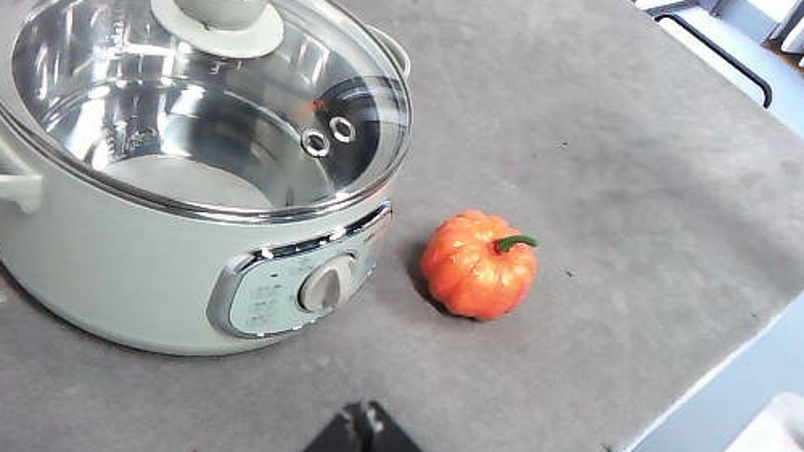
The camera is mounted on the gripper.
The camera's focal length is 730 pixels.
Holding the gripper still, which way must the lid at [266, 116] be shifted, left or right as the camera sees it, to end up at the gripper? right
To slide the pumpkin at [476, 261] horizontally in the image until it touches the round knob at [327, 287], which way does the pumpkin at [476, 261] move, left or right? left
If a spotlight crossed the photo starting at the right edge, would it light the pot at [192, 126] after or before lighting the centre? after
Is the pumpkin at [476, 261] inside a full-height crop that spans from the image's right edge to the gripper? yes
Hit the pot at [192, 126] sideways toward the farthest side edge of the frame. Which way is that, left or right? right
